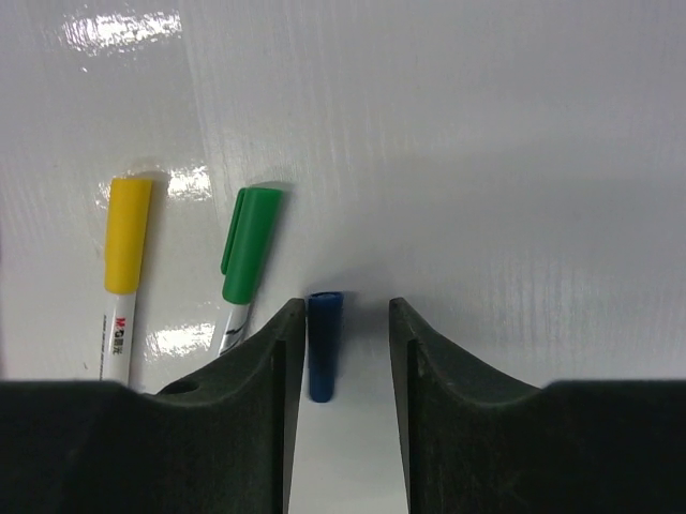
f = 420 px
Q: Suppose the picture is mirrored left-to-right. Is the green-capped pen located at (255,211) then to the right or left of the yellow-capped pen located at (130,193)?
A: Left.
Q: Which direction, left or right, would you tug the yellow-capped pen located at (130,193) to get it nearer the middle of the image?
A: Right.
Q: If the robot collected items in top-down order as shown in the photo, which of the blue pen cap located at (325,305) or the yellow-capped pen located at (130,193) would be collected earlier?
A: The yellow-capped pen.
